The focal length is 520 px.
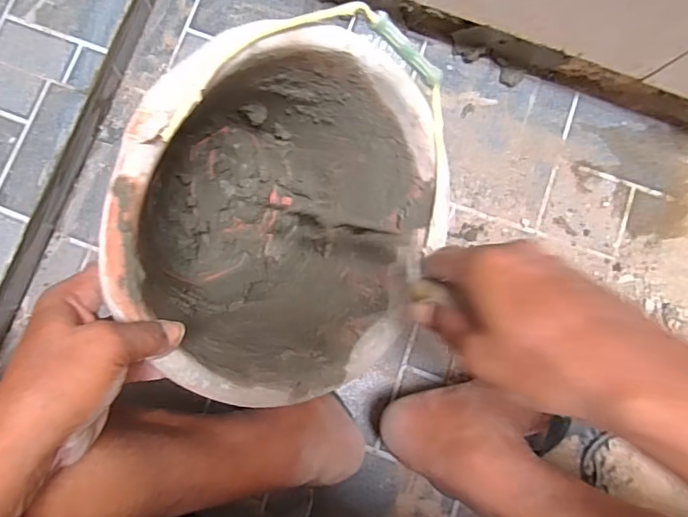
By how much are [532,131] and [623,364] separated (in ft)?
1.60

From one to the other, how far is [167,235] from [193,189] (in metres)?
0.06

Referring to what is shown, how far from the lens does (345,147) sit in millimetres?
518

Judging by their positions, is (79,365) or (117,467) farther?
(117,467)

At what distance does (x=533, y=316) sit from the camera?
282 millimetres

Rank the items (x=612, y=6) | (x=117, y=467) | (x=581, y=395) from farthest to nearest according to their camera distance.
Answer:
(x=612, y=6) > (x=117, y=467) > (x=581, y=395)

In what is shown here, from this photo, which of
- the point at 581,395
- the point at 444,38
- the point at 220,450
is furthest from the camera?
the point at 444,38

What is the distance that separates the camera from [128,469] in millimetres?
364

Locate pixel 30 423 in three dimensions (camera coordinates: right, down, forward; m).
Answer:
(-0.166, 0.086, 0.266)

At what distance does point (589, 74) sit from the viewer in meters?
0.67

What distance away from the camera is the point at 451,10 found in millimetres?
584

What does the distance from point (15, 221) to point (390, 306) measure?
0.41 m

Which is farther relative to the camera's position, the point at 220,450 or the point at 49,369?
the point at 220,450

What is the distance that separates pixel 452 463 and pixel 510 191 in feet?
1.09

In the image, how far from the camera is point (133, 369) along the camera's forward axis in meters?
0.36

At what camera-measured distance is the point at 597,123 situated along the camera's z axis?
2.273ft

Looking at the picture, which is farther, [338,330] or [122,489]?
[338,330]

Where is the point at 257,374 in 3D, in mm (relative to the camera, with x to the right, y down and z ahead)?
(-71, 91, 424)

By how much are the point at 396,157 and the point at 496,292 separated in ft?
0.72

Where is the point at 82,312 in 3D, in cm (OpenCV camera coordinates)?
(-16.7, 3.4, 31.7)

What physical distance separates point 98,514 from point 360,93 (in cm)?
37.8

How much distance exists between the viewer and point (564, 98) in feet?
2.27

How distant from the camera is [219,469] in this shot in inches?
17.22
